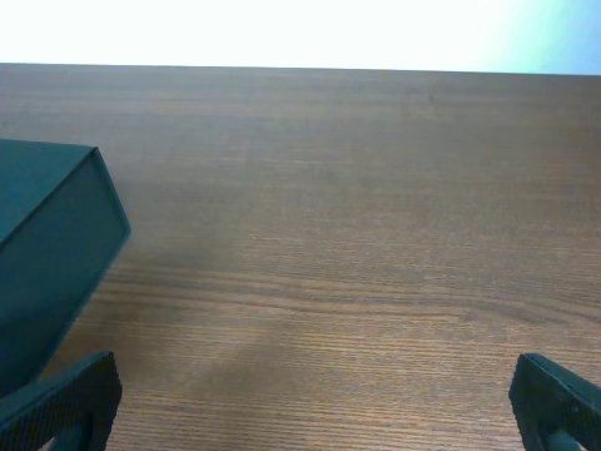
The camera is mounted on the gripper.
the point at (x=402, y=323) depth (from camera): 27.0 cm
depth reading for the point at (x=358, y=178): 39.0 cm
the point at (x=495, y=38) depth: 53.3 cm
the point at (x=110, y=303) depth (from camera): 28.9 cm
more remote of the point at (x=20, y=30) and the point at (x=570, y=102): The point at (x=20, y=30)
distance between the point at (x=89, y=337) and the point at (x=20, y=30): 53.3 cm
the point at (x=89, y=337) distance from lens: 26.9 cm
